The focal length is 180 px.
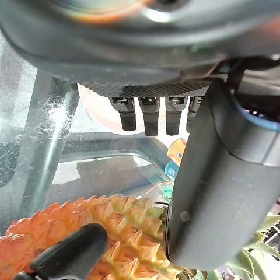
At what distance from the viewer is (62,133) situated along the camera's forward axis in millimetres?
290

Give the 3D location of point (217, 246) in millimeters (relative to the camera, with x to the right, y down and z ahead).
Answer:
(35, 48, 75)

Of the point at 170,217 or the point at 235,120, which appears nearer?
the point at 235,120

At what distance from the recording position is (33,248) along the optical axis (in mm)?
121

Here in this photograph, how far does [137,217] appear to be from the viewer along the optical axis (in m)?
0.136

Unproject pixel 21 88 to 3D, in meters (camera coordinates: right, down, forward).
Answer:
(-0.136, -0.059, 0.228)

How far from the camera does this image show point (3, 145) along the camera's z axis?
25.5 cm

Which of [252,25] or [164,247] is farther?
[164,247]

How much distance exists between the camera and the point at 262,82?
0.048 metres

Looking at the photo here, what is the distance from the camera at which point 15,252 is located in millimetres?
118

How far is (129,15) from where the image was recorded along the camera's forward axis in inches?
1.70

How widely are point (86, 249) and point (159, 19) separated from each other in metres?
0.115

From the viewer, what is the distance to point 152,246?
0.122m

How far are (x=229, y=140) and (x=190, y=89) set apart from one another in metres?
0.041

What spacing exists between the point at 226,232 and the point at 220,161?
1.47 inches

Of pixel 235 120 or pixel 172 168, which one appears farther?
pixel 172 168

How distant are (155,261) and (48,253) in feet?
0.225
